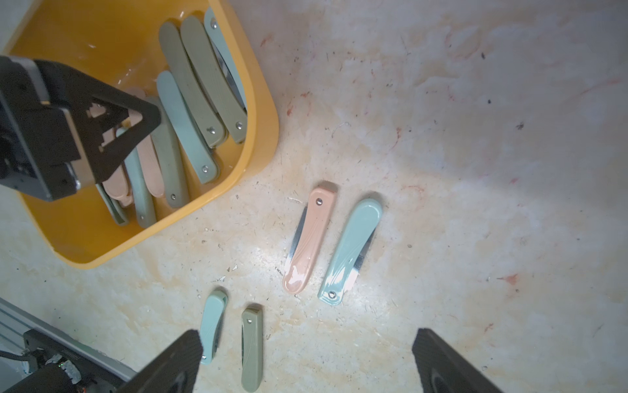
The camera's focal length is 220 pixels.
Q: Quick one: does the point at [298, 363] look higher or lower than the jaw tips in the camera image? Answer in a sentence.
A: In the camera image, the point at [298, 363] appears lower than the jaw tips.
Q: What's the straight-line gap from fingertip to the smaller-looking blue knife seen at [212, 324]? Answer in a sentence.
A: From the end effector fingertips to the smaller-looking blue knife seen at [212, 324] it is 19.8 cm.
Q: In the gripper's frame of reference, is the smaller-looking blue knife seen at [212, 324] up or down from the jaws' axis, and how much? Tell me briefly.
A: The gripper should go 12.9 cm down.
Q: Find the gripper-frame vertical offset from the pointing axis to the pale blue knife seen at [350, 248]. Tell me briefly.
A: You'd move 2.3 cm down.
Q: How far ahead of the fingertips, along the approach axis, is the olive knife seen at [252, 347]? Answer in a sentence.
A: Along the gripper's pointing direction, the olive knife seen at [252, 347] lies ahead of the fingertips by 8.7 cm.
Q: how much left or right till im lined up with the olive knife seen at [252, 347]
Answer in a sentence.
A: The side offset from the fingertips to the olive knife seen at [252, 347] works out to 6.4 cm to the left.
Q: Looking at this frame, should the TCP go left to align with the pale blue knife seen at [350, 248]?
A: no
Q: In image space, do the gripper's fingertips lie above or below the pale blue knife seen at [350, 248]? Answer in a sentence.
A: The gripper's fingertips appear below the pale blue knife seen at [350, 248] in the camera image.
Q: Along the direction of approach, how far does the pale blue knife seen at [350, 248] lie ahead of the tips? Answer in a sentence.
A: Counting only the direction the gripper points, the pale blue knife seen at [350, 248] is ahead of the jaw tips by 8.9 cm.
